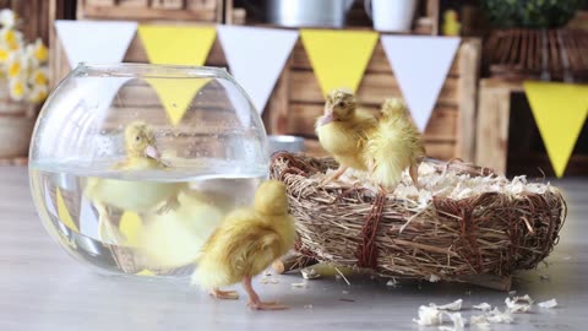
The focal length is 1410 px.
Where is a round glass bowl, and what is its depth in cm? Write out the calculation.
Position in the image: (145, 162)
Opposite edges: (37, 204), (260, 120)
Apparent size = √((260 − 37)² + (204 − 120)²) = 238 px
Actual size ≈ 27.0 cm
Depth = focal length × actual size ÷ apparent size = 1410 × 27.0 ÷ 238 = 160.0 cm
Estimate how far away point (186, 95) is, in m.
1.60
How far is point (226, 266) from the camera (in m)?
1.50
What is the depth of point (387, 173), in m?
1.62
